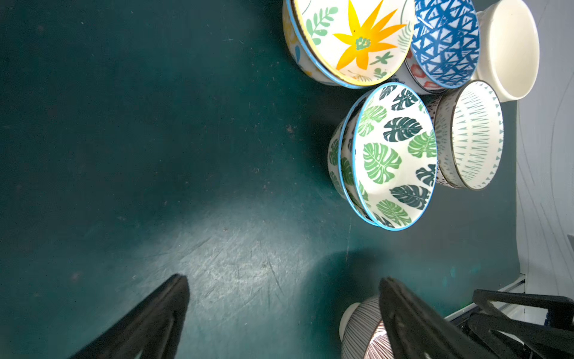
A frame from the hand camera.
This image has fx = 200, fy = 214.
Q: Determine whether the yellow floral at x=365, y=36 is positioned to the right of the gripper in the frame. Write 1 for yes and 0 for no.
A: 1
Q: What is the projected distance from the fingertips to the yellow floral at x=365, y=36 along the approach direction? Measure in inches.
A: Along where the gripper points, the separation between its tips and the yellow floral at x=365, y=36 is 6.8 inches.
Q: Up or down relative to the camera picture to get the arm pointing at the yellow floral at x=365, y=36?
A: For the fingers to point right at the yellow floral at x=365, y=36, the wrist-cam view says move up.
